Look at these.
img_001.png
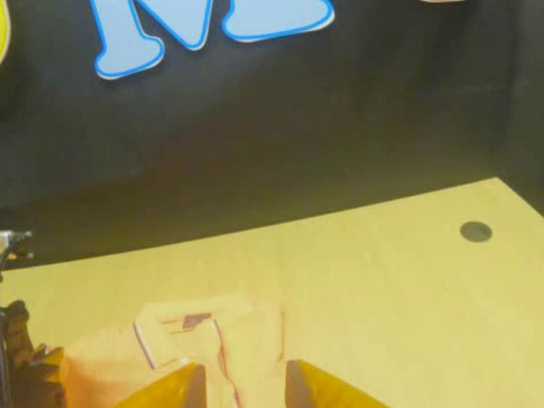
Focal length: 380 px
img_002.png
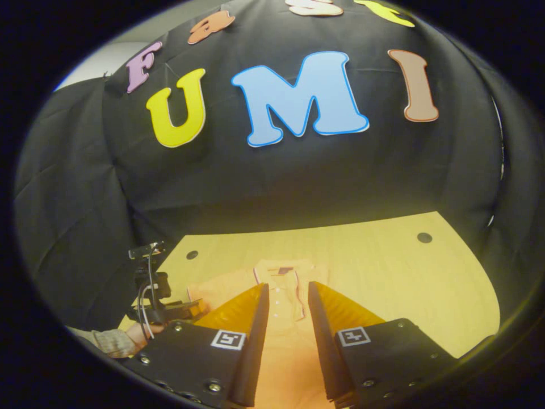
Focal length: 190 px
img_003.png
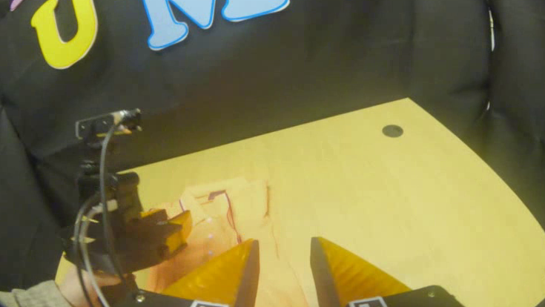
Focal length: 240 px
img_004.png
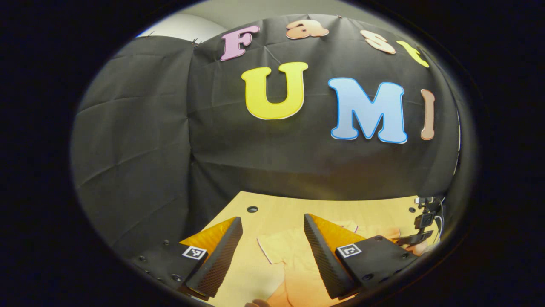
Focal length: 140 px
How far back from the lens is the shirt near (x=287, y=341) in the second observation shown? 293 millimeters
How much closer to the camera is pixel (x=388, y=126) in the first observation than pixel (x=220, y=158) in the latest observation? 213 millimeters
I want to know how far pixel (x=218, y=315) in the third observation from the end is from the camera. 96 millimeters
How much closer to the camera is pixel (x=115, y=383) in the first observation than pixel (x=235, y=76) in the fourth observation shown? 335 millimeters
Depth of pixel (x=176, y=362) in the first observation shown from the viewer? 444 millimeters
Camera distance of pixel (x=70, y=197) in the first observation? 630 millimeters
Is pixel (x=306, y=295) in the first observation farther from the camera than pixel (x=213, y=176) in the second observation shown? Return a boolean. false
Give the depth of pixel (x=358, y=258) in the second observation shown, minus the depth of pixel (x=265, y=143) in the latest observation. -216 millimeters
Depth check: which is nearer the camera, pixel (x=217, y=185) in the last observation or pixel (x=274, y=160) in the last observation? pixel (x=274, y=160) in the last observation
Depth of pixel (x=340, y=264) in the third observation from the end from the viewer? 492 millimeters
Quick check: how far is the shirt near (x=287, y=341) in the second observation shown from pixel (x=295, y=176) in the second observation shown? 539 millimeters
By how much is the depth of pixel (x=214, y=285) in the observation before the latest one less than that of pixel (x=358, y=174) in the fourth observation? 481 millimeters
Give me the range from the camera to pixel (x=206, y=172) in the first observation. 632 millimeters
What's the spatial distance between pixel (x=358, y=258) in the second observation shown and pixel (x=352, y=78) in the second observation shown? 628 millimeters
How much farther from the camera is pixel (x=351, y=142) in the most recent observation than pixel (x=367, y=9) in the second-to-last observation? 264 millimeters
